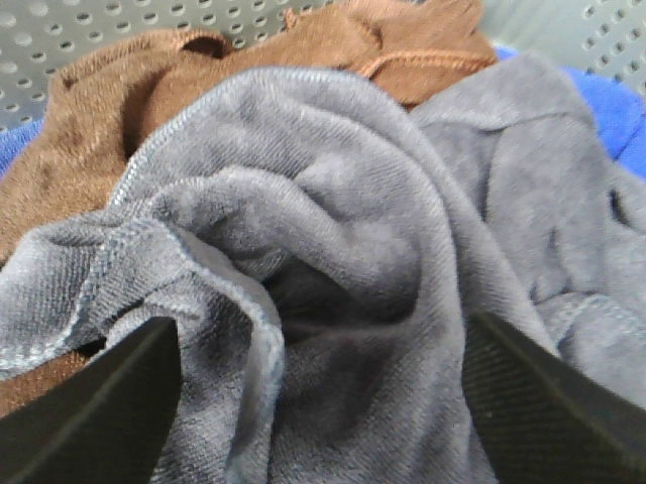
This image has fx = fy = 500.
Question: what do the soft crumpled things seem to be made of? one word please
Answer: fabric

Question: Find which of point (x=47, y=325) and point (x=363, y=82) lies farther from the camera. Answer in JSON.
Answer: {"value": "point (x=363, y=82)"}

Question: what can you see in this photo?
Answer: crumpled grey, brown and blue cloths in front of a light grey surface with holes, plus two dark gripper fingers at the bottom.

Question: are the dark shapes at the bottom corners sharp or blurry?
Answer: they're blurry and out of focus.

